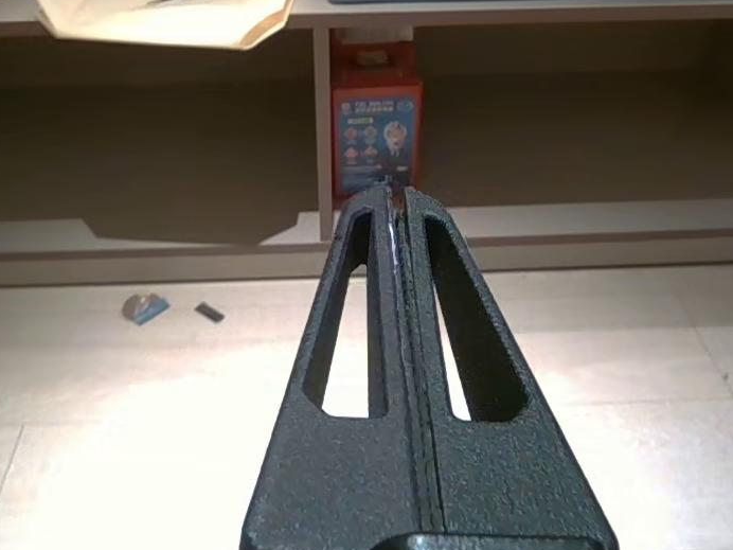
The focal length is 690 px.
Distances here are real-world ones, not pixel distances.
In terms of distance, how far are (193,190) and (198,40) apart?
1.296 feet

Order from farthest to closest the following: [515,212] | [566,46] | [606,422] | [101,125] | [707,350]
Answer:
[566,46] > [101,125] > [515,212] > [707,350] > [606,422]

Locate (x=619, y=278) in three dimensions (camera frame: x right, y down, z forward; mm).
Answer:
(389, 3, 1081)

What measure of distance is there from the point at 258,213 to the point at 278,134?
0.683 ft

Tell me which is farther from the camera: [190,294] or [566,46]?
[566,46]

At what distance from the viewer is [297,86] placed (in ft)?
4.282

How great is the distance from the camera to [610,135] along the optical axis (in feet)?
4.043

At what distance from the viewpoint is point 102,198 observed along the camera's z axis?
1.082 m

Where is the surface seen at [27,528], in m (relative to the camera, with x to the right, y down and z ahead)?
(-0.385, 0.287, 0.774)

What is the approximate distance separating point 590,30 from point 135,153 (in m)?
0.890

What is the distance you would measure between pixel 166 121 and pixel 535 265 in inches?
27.28

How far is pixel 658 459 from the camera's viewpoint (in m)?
0.859

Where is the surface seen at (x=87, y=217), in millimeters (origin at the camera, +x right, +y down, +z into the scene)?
(-435, -90, 1050)

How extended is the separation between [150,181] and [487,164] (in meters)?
0.561

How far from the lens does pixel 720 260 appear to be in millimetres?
1103

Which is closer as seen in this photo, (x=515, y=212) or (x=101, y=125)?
(x=515, y=212)

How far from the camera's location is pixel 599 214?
1077 mm

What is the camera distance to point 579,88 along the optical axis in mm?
1343

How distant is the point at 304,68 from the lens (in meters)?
1.325

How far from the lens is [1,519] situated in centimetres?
77.9

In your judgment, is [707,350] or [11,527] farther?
[707,350]

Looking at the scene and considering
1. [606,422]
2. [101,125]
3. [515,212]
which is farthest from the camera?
[101,125]

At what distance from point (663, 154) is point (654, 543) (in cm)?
67.6
